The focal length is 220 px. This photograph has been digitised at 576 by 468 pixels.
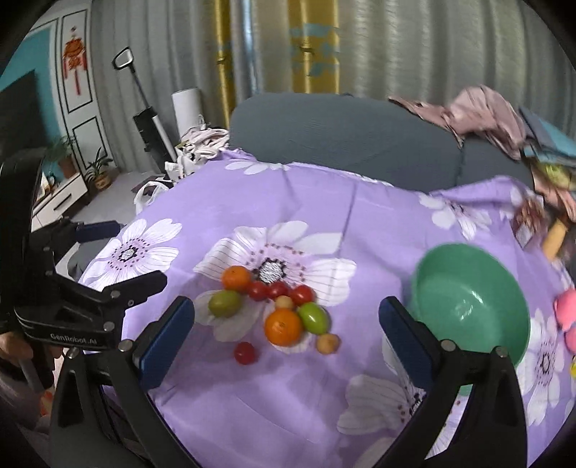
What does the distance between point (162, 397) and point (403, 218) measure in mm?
507

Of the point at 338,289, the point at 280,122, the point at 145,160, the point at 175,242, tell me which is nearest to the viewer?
the point at 338,289

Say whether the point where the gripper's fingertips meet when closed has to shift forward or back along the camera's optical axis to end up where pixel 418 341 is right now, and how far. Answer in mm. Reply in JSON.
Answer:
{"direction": "back", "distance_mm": 61}

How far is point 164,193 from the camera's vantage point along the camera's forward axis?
0.547 metres

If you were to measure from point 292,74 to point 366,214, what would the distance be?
89.1 centimetres

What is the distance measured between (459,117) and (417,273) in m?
0.514

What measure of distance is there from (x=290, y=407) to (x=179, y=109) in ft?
4.331

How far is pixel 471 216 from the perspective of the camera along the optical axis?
0.409 m

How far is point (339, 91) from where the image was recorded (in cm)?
86.8

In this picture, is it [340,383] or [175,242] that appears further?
[175,242]

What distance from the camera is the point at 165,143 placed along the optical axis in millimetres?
1184

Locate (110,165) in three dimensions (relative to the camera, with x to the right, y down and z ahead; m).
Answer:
(-1.911, -0.747, 1.707)

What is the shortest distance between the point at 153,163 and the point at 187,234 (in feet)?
5.597

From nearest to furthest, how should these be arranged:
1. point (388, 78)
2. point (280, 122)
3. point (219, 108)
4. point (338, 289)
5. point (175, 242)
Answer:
1. point (338, 289)
2. point (175, 242)
3. point (280, 122)
4. point (388, 78)
5. point (219, 108)

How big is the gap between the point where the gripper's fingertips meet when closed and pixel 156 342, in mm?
82

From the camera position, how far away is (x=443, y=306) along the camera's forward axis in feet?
0.843

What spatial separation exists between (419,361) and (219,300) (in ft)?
0.829

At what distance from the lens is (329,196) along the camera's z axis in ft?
1.592

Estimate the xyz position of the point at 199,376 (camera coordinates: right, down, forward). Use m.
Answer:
(-0.103, 0.162, 0.201)

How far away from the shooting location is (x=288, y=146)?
25.66 inches

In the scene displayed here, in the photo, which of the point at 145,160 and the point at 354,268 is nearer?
the point at 354,268

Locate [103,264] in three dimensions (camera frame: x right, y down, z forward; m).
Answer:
(-0.398, 0.063, 0.346)

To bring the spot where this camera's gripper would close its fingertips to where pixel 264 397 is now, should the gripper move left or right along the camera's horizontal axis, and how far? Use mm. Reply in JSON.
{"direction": "left", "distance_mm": 27}

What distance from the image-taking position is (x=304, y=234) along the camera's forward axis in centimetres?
37.5

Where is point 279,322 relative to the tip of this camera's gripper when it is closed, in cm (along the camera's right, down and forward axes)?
(-1.2, 6.1, 10.7)

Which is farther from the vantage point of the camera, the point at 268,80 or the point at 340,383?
the point at 268,80

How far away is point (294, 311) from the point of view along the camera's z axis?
254 mm
